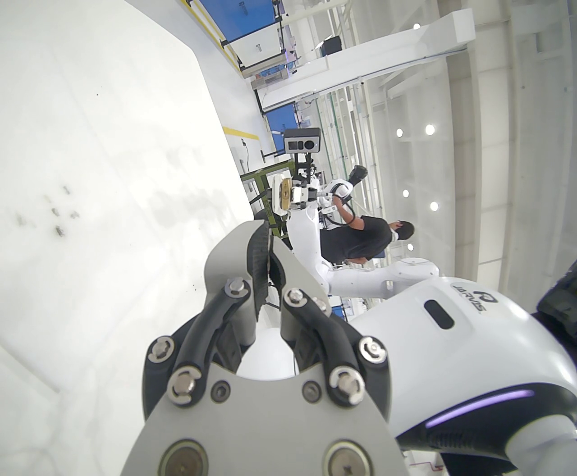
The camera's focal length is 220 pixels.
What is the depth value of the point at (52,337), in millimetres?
169 millimetres
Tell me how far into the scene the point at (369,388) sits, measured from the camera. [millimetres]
61 millimetres
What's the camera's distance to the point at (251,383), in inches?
2.3 inches
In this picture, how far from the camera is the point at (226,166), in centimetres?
70.7 centimetres
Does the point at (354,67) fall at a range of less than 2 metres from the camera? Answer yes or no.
No
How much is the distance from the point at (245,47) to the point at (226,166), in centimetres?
471.3 centimetres
